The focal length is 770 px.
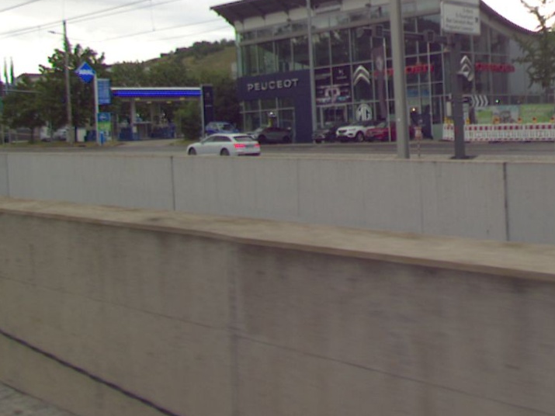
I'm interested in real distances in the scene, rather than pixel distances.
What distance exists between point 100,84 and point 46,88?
23.3 ft

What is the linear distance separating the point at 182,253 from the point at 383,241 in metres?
7.12

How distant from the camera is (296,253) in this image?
56.2ft

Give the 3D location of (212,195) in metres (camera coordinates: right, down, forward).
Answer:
(-1.52, -0.32, 19.40)

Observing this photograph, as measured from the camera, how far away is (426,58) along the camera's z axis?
5411cm

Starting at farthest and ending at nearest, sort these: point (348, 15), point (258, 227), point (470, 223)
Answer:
point (348, 15), point (258, 227), point (470, 223)

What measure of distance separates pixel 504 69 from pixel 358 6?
40.0 ft

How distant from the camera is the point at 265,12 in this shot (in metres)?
65.5

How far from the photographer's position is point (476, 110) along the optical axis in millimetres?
47668

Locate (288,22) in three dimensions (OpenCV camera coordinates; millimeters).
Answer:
(948, -14881, 63852)

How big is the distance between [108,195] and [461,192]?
12668 mm

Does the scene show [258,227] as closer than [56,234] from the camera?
Yes

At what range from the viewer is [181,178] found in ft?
66.9

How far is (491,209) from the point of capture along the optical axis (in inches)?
513

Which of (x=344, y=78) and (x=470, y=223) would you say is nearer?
(x=470, y=223)

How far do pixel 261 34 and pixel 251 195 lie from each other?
50.6 meters

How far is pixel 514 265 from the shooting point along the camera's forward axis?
42.0ft

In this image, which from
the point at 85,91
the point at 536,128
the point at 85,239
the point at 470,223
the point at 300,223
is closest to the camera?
the point at 470,223

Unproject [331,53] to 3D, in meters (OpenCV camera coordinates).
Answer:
(4.27, -11.87, 61.06)

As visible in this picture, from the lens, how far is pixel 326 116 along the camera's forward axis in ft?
209

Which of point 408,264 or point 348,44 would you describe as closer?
point 408,264

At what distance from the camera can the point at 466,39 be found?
3490 cm

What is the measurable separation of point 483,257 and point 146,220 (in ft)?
36.4
